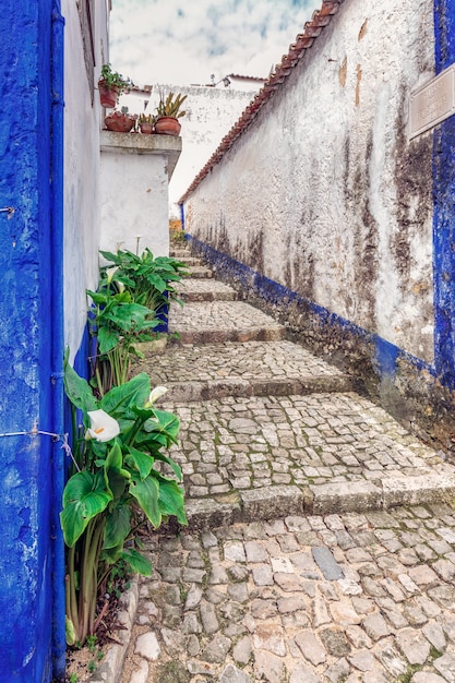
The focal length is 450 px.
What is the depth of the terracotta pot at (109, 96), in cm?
475.4
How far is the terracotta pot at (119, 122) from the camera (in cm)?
500.4
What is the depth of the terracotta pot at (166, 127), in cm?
507.0
